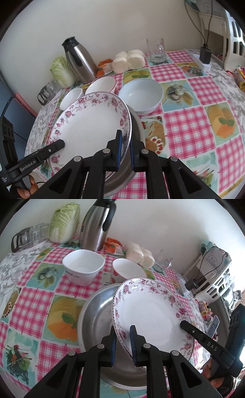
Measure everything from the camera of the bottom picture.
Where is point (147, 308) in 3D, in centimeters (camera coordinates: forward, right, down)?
(17.1, 4.8, 0.8)

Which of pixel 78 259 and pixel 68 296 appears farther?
pixel 78 259

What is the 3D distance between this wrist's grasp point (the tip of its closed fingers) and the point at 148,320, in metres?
0.053

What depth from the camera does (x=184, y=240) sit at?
1.481 feet

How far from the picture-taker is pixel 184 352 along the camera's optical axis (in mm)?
127

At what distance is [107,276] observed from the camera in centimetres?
29.9

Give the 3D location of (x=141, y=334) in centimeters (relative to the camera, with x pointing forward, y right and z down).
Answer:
(13.6, 3.0, 4.6)

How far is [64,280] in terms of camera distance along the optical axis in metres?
0.229

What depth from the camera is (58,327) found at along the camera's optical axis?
0.537 ft

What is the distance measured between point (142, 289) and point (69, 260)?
0.213 m

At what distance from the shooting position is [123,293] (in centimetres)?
14.9

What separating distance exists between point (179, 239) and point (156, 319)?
65.6cm

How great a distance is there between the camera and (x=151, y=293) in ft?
0.633

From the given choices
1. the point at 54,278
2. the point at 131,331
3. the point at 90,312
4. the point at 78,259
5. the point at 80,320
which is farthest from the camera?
the point at 78,259

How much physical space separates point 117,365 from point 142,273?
269 mm

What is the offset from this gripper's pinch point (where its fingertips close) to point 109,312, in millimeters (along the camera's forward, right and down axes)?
(72, -27, -16)

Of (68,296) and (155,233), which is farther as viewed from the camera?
(155,233)

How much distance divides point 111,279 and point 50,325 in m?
0.226

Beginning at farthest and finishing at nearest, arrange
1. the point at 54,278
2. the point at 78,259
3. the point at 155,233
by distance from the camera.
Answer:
1. the point at 155,233
2. the point at 78,259
3. the point at 54,278

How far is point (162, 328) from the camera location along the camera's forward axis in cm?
15.9

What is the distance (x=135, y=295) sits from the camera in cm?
17.2

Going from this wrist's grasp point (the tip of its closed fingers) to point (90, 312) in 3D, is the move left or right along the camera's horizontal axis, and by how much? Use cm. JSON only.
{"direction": "left", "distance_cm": 6.0}

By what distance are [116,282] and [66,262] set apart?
153 mm

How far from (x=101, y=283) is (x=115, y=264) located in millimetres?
75

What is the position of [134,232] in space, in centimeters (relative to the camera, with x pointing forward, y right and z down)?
(43.9, 7.7, -43.1)

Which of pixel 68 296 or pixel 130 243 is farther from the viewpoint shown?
pixel 130 243

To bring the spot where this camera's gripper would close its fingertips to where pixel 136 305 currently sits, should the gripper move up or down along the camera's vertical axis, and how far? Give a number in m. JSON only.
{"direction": "up", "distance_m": 0.033}
